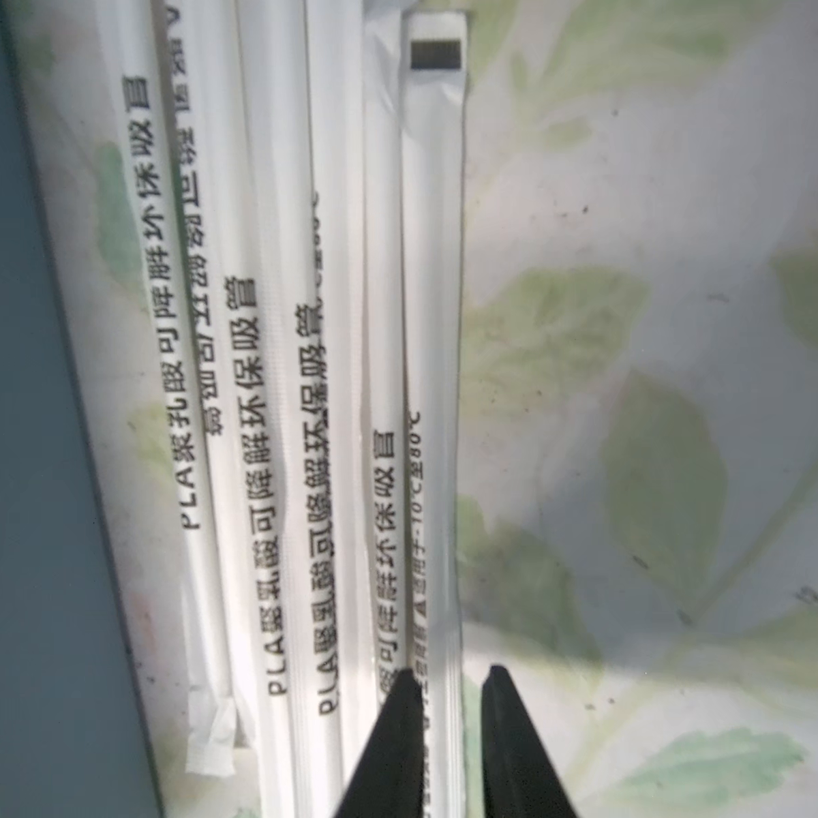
Relative to where the jaws point in the wrist view, the outermost straw at <431, 283> is 0.068 m up.
The fingertips would draw level with the outermost straw at <431, 283> after a forward move of 0.037 m.
